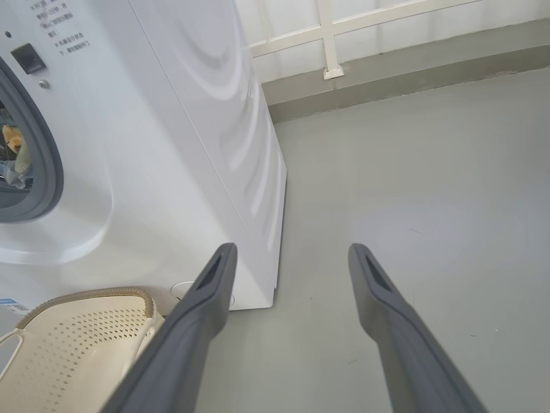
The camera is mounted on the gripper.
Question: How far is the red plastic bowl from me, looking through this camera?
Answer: The camera can't see the red plastic bowl from here.

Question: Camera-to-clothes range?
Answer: Roughly 36.4 cm.

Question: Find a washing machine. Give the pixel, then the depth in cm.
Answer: 157,149, 26.3 cm

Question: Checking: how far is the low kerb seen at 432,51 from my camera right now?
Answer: Roughly 88.7 cm.

